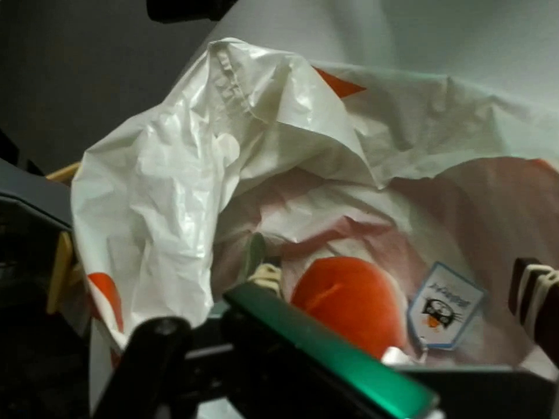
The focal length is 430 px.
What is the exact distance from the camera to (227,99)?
0.293m

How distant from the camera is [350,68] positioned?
27.4cm

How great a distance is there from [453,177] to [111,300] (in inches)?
8.08

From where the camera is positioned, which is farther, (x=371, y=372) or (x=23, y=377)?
(x=23, y=377)

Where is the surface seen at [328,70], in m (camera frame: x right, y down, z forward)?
(0.033, -0.093, 0.284)

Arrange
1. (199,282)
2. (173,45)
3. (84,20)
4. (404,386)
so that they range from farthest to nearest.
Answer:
1. (84,20)
2. (173,45)
3. (199,282)
4. (404,386)

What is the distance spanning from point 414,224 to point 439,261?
1.04 inches

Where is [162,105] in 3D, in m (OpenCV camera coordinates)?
(-0.078, -0.070, 0.295)

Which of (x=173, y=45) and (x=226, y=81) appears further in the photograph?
(x=173, y=45)

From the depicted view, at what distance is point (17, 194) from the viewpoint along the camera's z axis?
1217 millimetres

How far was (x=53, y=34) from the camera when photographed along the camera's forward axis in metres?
2.431

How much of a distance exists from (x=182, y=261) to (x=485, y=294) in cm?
17.4

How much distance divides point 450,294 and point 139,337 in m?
0.196

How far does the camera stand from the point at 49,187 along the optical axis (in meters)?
1.370

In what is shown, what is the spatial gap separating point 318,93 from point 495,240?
14.2 cm

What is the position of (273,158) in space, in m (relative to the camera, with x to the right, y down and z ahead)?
(-0.004, -0.036, 0.301)

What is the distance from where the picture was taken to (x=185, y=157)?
275 mm

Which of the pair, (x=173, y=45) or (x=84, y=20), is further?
(x=84, y=20)

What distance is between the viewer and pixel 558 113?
0.609ft

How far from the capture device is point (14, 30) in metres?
2.718

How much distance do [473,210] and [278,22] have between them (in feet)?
0.652

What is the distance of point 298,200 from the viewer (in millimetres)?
309

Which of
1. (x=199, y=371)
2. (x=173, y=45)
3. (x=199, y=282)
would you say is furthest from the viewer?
(x=173, y=45)
